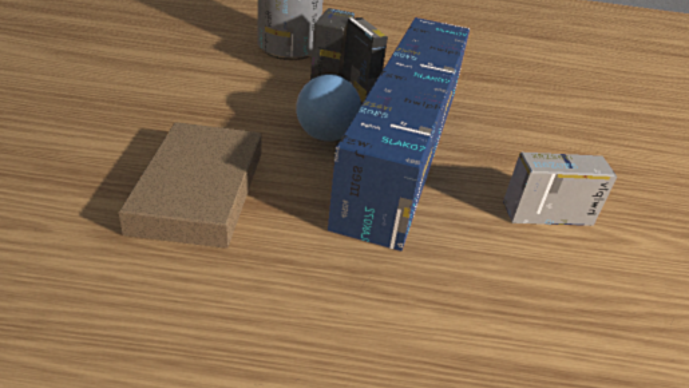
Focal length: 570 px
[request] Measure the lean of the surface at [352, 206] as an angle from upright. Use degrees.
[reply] 0
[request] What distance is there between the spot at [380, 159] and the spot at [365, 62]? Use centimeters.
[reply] 14.6
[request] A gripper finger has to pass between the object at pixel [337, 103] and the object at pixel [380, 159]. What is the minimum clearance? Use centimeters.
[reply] 1.0
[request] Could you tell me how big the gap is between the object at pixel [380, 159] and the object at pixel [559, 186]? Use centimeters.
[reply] 4.9
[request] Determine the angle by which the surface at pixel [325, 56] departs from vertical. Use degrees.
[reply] 0
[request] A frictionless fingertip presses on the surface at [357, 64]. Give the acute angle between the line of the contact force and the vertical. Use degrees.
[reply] 90
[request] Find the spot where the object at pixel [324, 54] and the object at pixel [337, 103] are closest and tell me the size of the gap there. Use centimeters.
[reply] 3.7
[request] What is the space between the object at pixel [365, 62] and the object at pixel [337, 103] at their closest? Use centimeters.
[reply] 2.4
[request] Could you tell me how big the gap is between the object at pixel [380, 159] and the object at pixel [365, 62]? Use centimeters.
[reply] 0.9
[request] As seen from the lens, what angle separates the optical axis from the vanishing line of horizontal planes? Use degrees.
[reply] 38
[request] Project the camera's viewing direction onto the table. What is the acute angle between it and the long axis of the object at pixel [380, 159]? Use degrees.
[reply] 13
